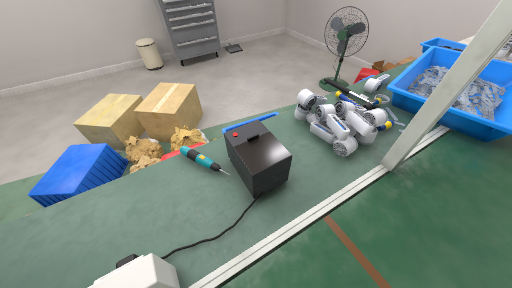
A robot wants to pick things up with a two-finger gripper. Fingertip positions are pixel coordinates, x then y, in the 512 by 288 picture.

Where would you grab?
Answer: [[189, 165], [208, 156]]

